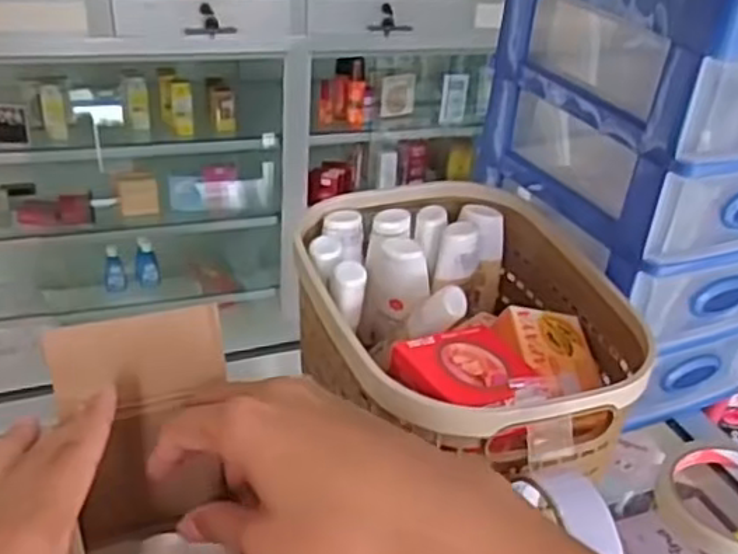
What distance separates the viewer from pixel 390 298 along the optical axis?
0.520m

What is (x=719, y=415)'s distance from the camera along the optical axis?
0.669 m

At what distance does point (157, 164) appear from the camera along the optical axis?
181.9 centimetres

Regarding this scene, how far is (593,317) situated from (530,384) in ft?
0.313

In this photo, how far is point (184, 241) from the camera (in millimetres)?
2130

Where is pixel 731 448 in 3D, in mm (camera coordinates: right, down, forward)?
(225, 106, 501)

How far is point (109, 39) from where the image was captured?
5.252 feet

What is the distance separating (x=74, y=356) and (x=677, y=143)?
0.998 feet

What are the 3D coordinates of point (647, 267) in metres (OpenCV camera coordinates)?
(0.152, -0.004, 0.454)

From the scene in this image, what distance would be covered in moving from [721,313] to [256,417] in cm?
32.3

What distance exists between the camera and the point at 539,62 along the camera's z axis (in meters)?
0.516

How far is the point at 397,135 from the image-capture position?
1.972 metres

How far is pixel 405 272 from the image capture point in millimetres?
506

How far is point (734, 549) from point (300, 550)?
27.0 centimetres

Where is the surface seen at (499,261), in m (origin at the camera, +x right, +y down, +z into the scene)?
(0.086, -0.008, 0.551)

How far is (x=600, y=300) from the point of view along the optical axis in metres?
0.470

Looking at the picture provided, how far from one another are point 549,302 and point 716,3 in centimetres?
19.2
